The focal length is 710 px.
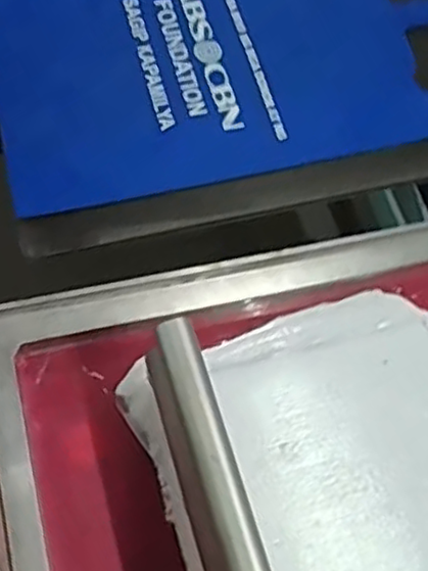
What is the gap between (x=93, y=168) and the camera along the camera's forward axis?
27.76 inches

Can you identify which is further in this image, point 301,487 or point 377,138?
point 377,138

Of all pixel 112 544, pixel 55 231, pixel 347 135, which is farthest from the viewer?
pixel 347 135

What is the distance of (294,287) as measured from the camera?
62.0cm

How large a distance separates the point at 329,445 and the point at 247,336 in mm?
113

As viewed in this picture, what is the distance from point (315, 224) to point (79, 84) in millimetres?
294

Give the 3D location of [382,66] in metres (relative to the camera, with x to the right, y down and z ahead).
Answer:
(0.182, -0.237, 0.774)

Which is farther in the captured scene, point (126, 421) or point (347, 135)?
point (347, 135)

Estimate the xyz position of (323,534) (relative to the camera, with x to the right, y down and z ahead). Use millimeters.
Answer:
(84, 193, 565)

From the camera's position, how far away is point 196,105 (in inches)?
29.12

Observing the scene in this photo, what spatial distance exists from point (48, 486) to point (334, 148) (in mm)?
423

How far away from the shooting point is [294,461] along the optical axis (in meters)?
0.584

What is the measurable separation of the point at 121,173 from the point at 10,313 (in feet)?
0.652

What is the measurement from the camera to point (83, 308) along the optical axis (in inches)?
23.21

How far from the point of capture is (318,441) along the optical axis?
1.943ft

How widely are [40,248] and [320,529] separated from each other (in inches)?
13.57

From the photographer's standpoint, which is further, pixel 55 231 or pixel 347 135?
pixel 347 135

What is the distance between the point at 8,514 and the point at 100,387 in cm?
12.2

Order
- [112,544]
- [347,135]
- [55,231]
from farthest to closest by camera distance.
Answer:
[347,135]
[55,231]
[112,544]

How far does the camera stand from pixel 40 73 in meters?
0.759

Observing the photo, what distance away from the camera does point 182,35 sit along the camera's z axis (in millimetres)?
776

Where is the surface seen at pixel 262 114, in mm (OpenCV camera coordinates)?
(50, -179, 743)

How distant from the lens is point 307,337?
2.060 feet
